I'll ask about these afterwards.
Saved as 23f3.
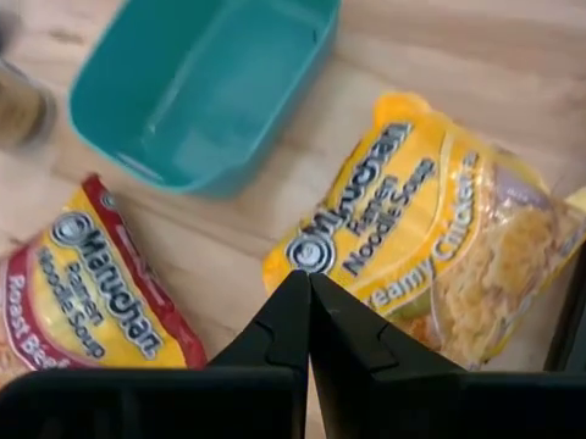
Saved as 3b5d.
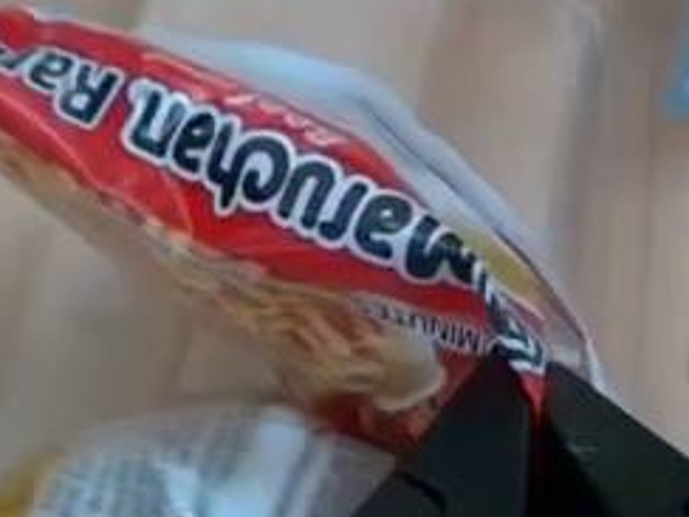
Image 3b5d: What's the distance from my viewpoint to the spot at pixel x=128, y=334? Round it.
about 24cm

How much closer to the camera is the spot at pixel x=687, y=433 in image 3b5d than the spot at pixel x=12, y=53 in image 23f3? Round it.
5cm

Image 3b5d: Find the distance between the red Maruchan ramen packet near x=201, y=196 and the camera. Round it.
about 12cm

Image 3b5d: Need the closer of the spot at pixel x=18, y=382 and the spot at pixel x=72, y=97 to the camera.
the spot at pixel x=72, y=97

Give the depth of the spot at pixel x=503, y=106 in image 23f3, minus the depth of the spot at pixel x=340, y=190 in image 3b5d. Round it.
11cm

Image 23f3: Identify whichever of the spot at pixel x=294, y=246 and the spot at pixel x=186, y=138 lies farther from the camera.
the spot at pixel x=186, y=138

